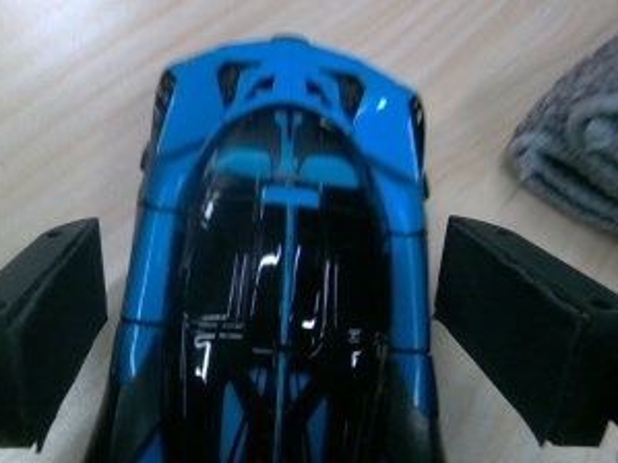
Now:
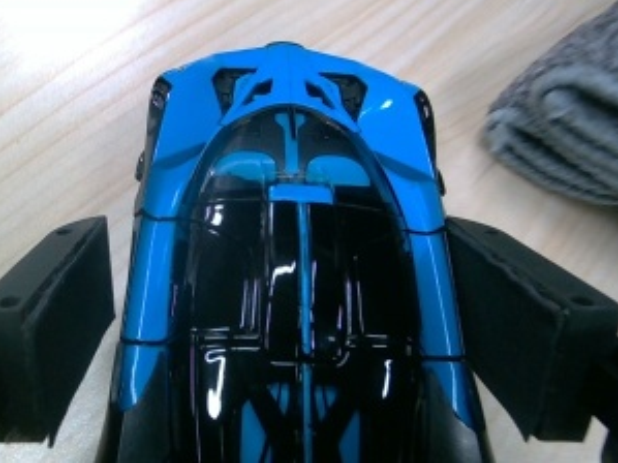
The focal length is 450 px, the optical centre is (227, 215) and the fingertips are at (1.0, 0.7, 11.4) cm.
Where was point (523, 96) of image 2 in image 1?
[555, 119]
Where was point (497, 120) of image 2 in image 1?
[526, 146]
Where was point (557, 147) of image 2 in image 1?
[592, 178]
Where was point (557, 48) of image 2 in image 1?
[594, 70]
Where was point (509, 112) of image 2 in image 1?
[539, 137]
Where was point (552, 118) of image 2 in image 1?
[593, 149]
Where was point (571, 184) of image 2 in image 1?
[604, 216]
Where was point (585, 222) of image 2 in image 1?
out of view
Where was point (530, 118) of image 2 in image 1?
[563, 145]
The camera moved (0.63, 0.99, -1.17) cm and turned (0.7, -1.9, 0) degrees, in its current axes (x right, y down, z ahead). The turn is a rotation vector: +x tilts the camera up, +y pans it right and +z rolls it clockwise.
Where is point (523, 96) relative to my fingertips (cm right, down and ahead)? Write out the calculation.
In image 1: (555, 119)
Lens distortion: small
With the camera's turn undone = (555, 119) rotated by (-0.7, 1.9, 0) degrees = (578, 122)
Shift in x = 578 − 523 = 55 px
Pixels from centre = 578 − 227 = 351 px
Depth = (focal length × move right − pixels from centre × move ahead) / shift = (450 × 0.63 − 351 × (-1.17)) / 55 = (283.5 − (-410.67)) / 55 = 694.17 / 55 = 12.6 cm
Right of the camera = (x − centre x) × depth / focal length = (523 − 227) × 12.6 / 450 = 8.3 cm
Down from the camera = (y − centre y) × depth / focal length = (96 − 215) × 12.6 / 450 = -3.3 cm
Offset = (right, down, depth) − fingertips = (8.3, -3.3, 12.6) − (1.0, 0.7, 11.4) = (7.3, -4.0, 1.2) cm
Between the fingers? no
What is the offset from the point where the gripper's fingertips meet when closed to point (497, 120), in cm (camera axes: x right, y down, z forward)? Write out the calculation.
In image 1: (526, 146)
Lens distortion: small
With the camera's turn undone = (526, 146) rotated by (-0.7, 1.9, 0) degrees = (547, 150)
Shift in x = 547 − 497 = 50 px
Pixels from centre = 547 − 227 = 320 px
Depth = (focal length × move right − pixels from centre × move ahead) / shift = (450 × 0.63 − 320 × (-1.17)) / 50 = (283.5 − (-374.4)) / 50 = 657.9 / 50 = 13.2 cm
Right of the camera = (x − centre x) × depth / focal length = (497 − 227) × 13.2 / 450 = 7.9 cm
Down from the camera = (y − centre y) × depth / focal length = (120 − 215) × 13.2 / 450 = -2.8 cm
Offset = (right, down, depth) − fingertips = (7.9, -2.8, 13.2) − (1.0, 0.7, 11.4) = (6.9, -3.5, 1.8) cm
Between the fingers? no
